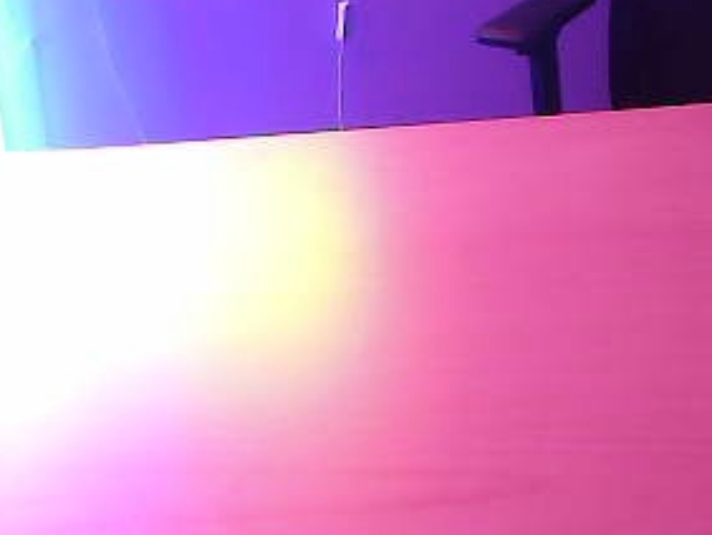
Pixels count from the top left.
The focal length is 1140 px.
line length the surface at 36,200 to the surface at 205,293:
17.9 centimeters.
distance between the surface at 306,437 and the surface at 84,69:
162.6 centimeters.
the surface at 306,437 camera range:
43.0 centimeters.
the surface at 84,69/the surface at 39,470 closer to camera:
The surface at 39,470.
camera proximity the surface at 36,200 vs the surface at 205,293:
The surface at 205,293.
